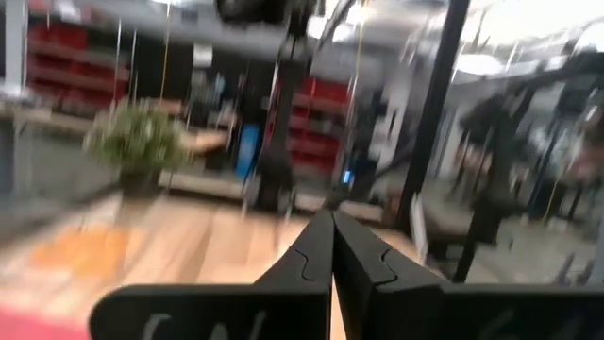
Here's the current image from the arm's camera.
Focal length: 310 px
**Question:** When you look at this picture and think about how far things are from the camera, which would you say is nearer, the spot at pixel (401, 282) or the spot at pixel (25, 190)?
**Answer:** The spot at pixel (401, 282) is closer to the camera.

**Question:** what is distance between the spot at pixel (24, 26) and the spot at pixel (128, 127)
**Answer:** It's about 552.3 cm.

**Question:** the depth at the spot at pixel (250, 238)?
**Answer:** About 61.3 cm.

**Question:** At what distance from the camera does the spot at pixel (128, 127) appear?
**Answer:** It's about 60.0 cm away.

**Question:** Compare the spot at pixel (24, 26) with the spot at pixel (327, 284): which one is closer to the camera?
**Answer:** It's the spot at pixel (327, 284).

